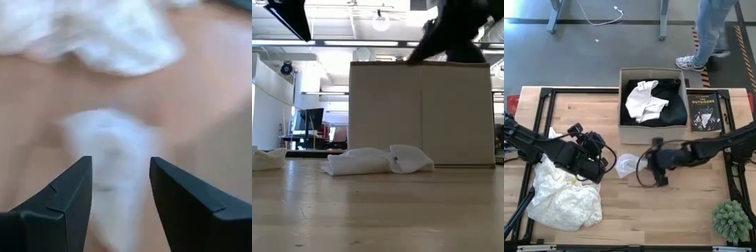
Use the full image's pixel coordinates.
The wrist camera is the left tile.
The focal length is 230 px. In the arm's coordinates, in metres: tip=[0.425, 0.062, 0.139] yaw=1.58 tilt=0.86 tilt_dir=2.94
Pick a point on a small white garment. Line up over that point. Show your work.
Small white garment: pixel (111, 143)
Spot straight below the gripper: (77, 206)
Gap right in the image ≈ 0.037 m
Gap up in the image ≈ 0.073 m
Image right, in the arm's axes = (cos(yaw), sin(yaw)) = (cos(1.58), sin(1.58)) = (-0.009, 1.000)
Image up, in the arm's axes = (-sin(yaw), cos(yaw)) = (-1.000, -0.009)
Move = gap right · image right + gap up · image up = 0.037 · (-0.009, 1.000) + 0.073 · (-1.000, -0.009) = (-0.073, 0.036) m
New position = tip + move = (0.425, 0.062) + (-0.073, 0.036) = (0.352, 0.098) m
Distance to move = √((-0.073)² + 0.036²) = 0.081 m
Lined up before moving (within 0.02 m)? 0.081 ≥ 0.02, so no
